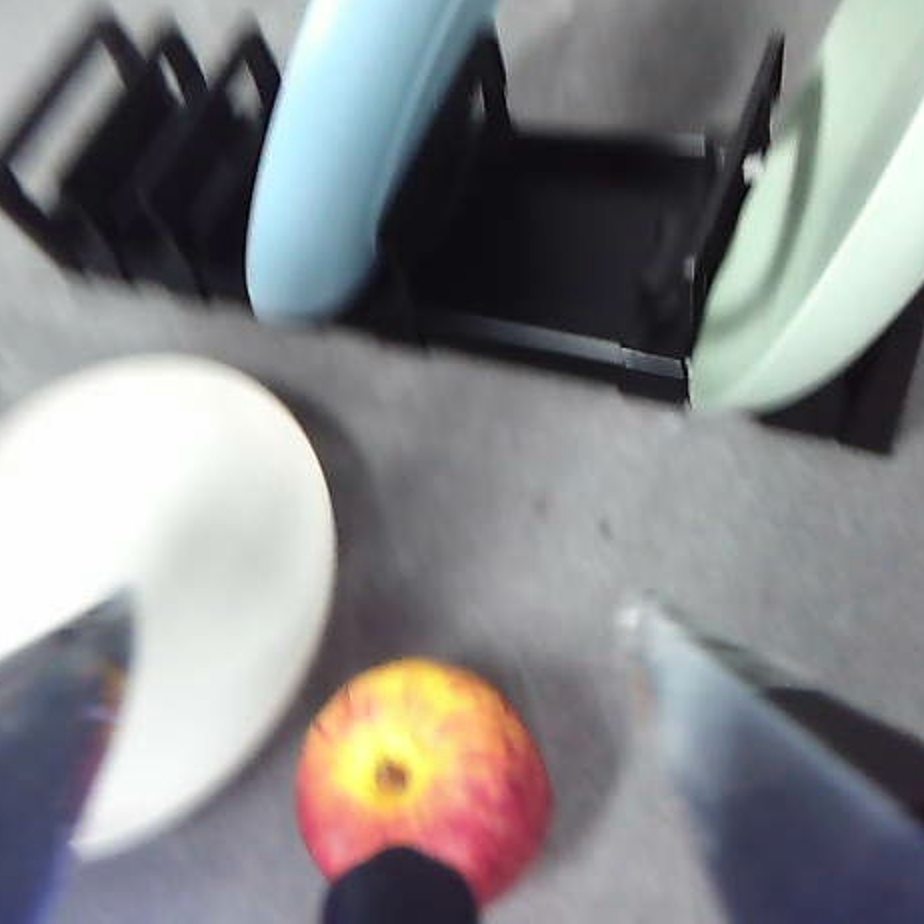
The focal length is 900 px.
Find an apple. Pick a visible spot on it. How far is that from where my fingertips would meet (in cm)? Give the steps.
Where the fingertips would meet: at (385, 615), depth ≈ 13.4 cm
Apple: at (425, 769), depth ≈ 24.2 cm
Ahead = object depth - fingertip depth = 24.2 - 13.4 = 10.8 cm
Right of the fingertips ≈ 1.1 cm
Down from the fingertips ≈ 6.2 cm
Straight-line distance = √(ahead² + right² + down²) = √(10.8² + 1.1² + 6.2²) = 12.5 cm
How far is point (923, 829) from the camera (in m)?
0.07
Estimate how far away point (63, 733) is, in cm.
10.7
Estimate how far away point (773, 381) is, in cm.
22.4
